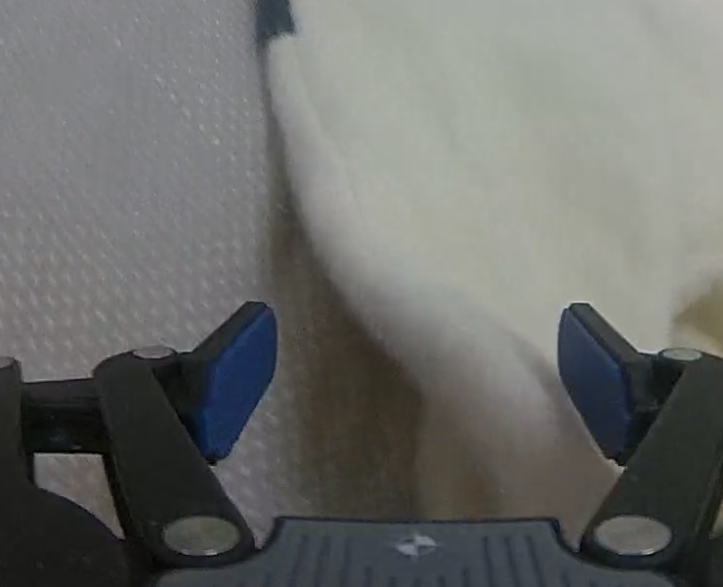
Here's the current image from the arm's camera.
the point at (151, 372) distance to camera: 10.2 cm
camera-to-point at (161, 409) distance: 9.1 cm
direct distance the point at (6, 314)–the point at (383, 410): 11.3 cm
